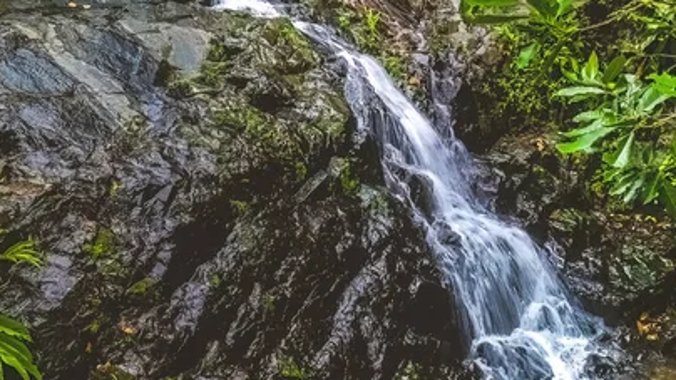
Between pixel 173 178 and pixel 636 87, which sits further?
pixel 173 178

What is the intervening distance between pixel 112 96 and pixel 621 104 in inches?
156

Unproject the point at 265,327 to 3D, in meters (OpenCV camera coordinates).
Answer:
(-0.49, 0.94, 4.18)

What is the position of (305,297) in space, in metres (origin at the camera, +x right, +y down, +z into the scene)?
(-0.23, 0.78, 4.41)

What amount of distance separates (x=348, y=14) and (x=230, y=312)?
4315 mm

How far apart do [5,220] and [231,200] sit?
141 centimetres

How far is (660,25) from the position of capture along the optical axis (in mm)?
4610

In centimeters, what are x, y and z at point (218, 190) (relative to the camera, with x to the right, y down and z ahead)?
(-87, 0, 447)

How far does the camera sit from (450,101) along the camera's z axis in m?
6.69

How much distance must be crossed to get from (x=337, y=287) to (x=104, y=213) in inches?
67.6

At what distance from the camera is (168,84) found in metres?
5.26

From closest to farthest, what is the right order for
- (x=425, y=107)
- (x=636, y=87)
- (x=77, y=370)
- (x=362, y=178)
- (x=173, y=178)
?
1. (x=636, y=87)
2. (x=77, y=370)
3. (x=173, y=178)
4. (x=362, y=178)
5. (x=425, y=107)

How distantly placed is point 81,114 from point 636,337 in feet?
17.2

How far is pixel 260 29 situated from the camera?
239 inches

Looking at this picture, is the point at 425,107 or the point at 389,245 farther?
the point at 425,107

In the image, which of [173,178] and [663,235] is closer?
[173,178]

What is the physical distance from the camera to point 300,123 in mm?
5229

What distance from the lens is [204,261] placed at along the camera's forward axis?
14.0ft

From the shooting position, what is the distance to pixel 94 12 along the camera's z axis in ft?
19.2

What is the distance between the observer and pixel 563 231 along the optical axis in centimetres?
617

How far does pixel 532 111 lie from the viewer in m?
6.92

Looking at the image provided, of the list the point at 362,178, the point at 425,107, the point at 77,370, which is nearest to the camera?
the point at 77,370

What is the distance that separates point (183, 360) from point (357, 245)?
1580 millimetres
